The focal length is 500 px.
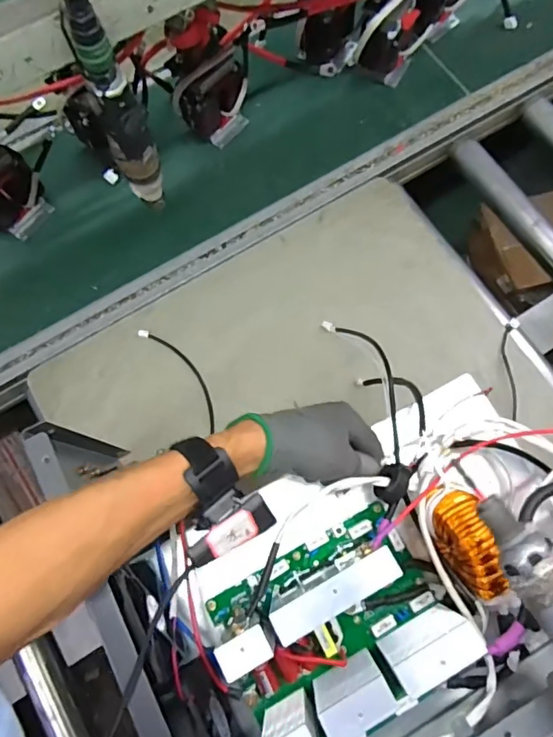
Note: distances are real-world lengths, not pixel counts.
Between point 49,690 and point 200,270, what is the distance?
56.2 centimetres

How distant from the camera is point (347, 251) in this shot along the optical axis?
71.9cm

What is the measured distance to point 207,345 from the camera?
27.28 inches

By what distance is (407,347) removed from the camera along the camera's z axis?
2.277 ft

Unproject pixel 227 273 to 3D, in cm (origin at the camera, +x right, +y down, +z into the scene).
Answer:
(-7.0, -13.5, 71.3)

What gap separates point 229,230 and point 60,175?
0.882ft

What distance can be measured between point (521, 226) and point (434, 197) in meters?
0.696

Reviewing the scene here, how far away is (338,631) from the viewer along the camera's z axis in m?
0.454

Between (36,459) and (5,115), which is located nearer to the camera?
(36,459)

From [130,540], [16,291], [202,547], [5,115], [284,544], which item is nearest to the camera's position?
[130,540]

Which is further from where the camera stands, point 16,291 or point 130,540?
point 16,291

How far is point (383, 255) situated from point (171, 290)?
30.8 centimetres

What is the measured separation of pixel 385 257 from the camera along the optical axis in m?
0.713

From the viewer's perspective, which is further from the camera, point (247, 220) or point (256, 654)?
point (247, 220)

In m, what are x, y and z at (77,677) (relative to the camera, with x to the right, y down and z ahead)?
(-0.255, 0.397, 0.655)

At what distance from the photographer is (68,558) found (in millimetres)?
306

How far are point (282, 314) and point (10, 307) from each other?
0.388 meters

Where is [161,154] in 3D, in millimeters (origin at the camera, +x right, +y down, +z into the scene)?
(-177, -332, 773)

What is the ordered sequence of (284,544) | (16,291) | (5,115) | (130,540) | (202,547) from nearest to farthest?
(130,540) → (202,547) → (284,544) → (5,115) → (16,291)

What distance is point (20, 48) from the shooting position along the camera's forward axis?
372 millimetres

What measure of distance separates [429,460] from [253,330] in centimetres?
32.2

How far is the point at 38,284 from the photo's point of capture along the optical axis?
2.421ft

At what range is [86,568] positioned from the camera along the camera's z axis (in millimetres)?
317
